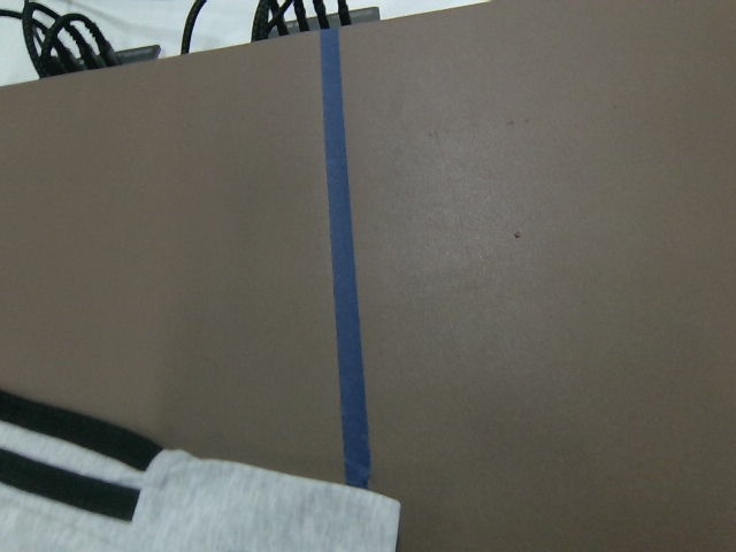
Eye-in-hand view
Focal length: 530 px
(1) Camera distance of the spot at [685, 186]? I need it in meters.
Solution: 0.231
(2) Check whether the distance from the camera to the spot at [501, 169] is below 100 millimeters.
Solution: No.
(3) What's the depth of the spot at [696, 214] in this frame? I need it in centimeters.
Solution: 22.5
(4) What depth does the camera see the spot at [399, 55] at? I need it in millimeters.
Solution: 279
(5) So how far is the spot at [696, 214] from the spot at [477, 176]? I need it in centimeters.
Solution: 9.3
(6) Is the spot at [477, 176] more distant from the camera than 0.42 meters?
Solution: No.
